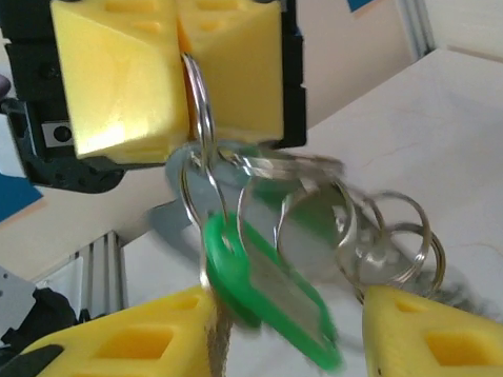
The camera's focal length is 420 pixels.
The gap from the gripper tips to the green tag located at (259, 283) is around 0.02 m.
